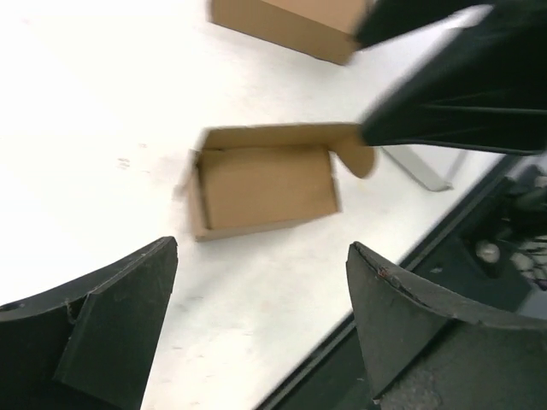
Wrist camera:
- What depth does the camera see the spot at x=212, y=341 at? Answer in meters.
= 0.318
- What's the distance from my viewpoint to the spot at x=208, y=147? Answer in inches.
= 9.3
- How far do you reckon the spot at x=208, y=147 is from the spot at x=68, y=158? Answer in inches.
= 6.7
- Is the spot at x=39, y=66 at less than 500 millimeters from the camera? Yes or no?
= yes
